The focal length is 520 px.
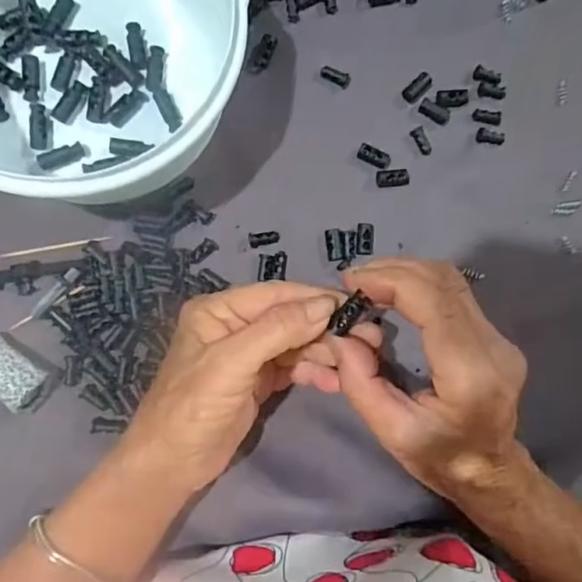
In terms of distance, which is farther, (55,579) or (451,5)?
(451,5)

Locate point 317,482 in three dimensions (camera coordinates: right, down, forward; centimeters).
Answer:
(1.5, 10.6, 28.6)

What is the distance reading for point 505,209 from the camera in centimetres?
32.4

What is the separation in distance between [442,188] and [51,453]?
274 mm

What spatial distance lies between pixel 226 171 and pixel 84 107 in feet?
0.282

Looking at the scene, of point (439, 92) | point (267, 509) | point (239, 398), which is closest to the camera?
point (239, 398)

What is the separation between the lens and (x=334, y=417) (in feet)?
0.953

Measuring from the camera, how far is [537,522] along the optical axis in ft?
0.806

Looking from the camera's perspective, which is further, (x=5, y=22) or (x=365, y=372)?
(x=5, y=22)

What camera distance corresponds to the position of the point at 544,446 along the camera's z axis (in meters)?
0.350

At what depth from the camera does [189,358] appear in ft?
0.751

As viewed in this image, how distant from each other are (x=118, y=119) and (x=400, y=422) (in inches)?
8.87

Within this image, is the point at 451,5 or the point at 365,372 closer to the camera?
the point at 365,372

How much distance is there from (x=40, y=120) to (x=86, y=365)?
0.455 ft

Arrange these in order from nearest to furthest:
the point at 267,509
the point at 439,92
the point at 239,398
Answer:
the point at 239,398 < the point at 267,509 < the point at 439,92

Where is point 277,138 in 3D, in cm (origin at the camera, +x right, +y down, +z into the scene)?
(-0.8, -9.2, 31.1)

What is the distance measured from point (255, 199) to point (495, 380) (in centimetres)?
17.0

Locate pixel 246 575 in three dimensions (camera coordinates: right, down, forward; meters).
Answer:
(-0.022, 0.140, 0.256)

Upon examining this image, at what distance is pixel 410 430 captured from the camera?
229 mm

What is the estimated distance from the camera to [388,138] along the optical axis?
1.035 ft

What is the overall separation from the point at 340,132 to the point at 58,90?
0.538 feet

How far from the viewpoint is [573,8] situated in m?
0.324

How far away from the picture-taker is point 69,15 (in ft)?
0.963
